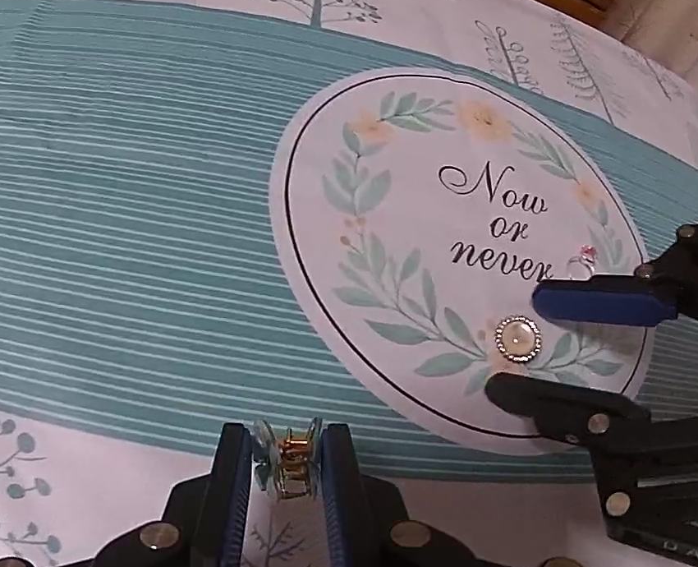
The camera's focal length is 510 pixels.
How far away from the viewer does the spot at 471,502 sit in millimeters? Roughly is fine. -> The depth is 160 millimeters.
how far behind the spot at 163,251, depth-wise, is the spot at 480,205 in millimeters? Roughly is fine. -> 54 millimeters, approximately.
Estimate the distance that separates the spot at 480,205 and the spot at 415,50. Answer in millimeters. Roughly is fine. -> It's about 112 millimeters.
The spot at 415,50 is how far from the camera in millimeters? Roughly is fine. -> 272 millimeters from the camera.
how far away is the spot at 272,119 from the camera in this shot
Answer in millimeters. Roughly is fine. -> Looks like 214 millimeters.
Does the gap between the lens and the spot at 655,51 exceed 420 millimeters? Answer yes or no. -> yes
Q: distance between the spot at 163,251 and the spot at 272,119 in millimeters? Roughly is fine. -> Straight line: 82 millimeters.
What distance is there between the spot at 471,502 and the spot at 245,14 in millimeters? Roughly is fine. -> Roughly 262 millimeters.
